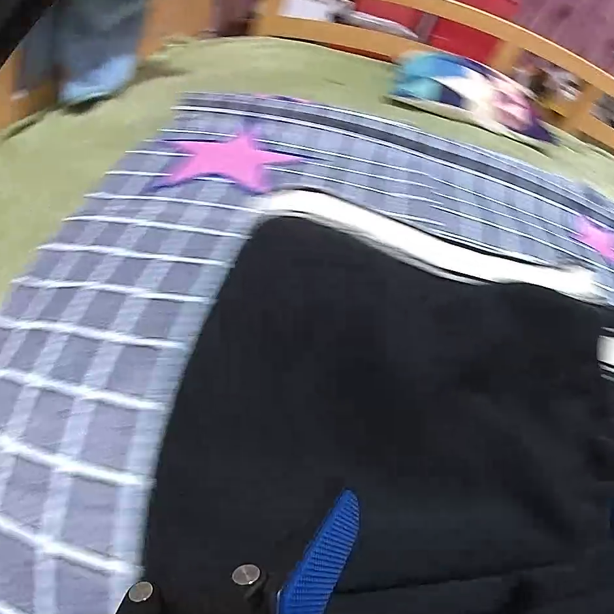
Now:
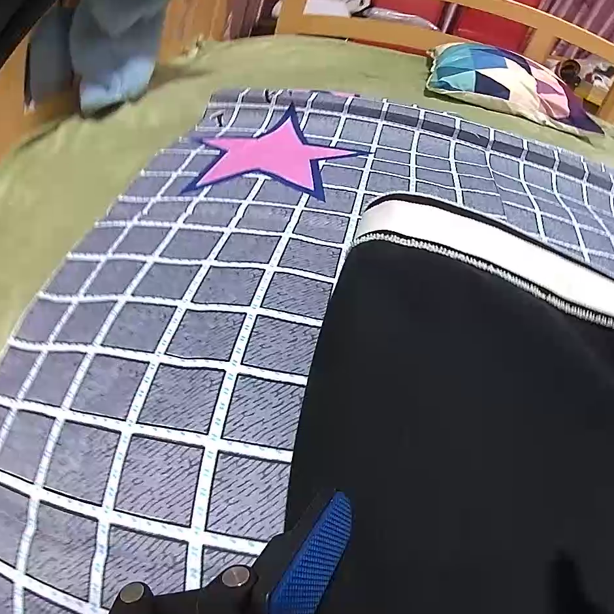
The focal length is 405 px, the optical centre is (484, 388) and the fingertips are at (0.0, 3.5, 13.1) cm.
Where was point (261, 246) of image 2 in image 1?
[213, 244]
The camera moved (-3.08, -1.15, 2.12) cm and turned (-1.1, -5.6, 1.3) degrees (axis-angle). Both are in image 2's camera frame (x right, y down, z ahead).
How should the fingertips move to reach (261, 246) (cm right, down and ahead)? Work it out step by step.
In image 1: (213, 244)
Lens distortion: too large to triangulate
Depth: about 21.6 cm
Right of the camera: about -14.1 cm
Down from the camera: about -9.0 cm
Offset = (right, down, depth) - fingertips = (-14.1, -9.0, 21.6) - (0.0, 3.5, 13.1) = (-14.1, -12.5, 8.5) cm
Between the fingers? no
